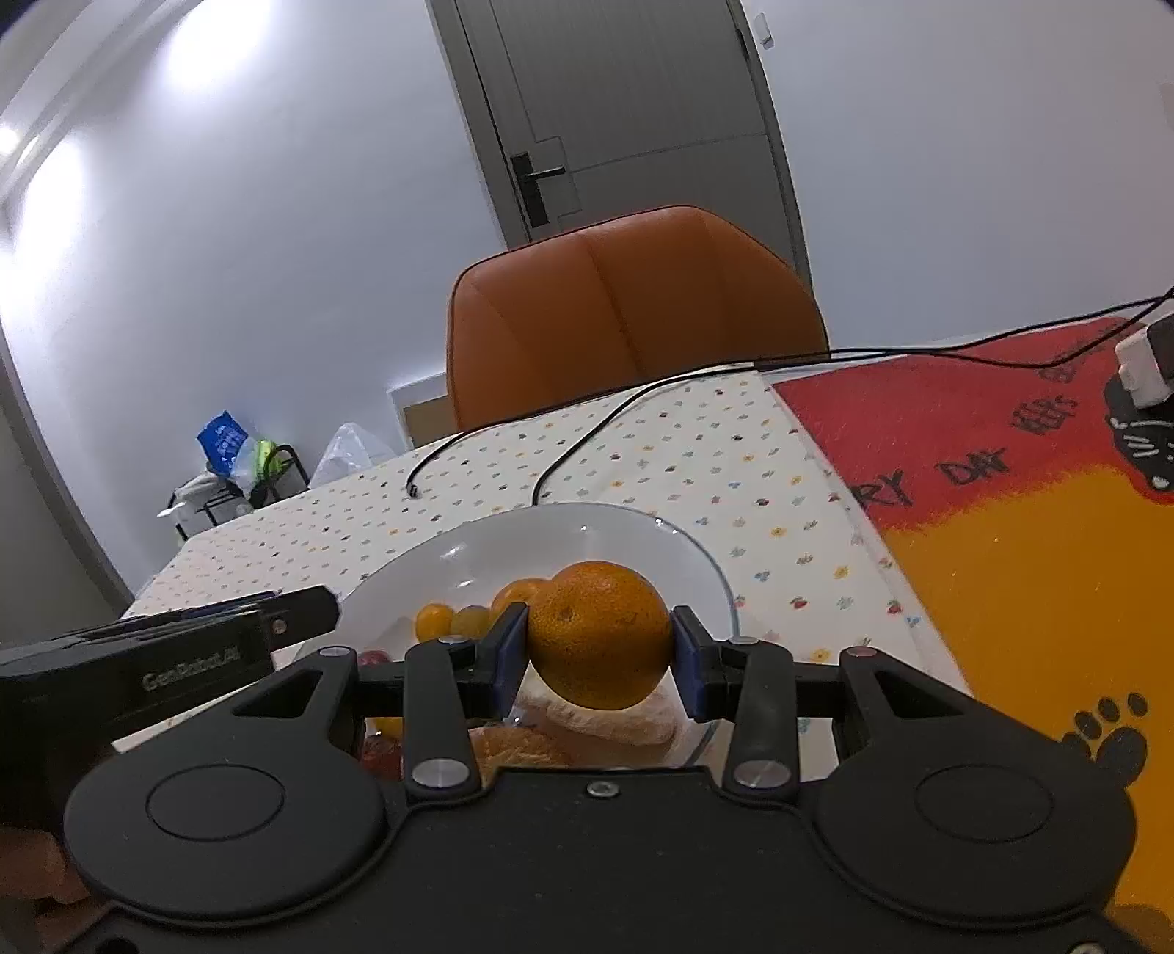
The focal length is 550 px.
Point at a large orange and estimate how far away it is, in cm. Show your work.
Location: (601, 634)
Endpoints: (599, 561), (599, 709)
Span in pixels = 709 - 561 = 148 px
Actual span ~ 3.6 cm
Distance = focal length * actual span / span in pixels = 550 * 3.6 / 148 = 13.4 cm
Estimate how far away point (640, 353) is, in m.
0.672
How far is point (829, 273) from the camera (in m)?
1.398
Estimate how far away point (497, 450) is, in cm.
47.7
